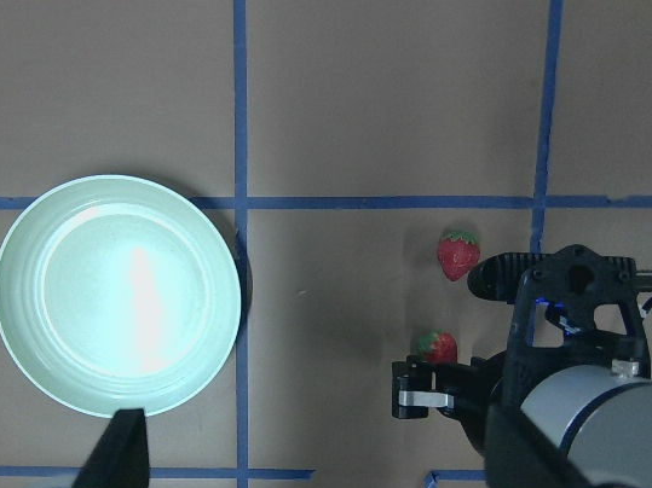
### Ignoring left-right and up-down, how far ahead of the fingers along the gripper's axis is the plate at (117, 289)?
Estimated 305 millimeters.

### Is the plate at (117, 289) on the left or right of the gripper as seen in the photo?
Looks like left.

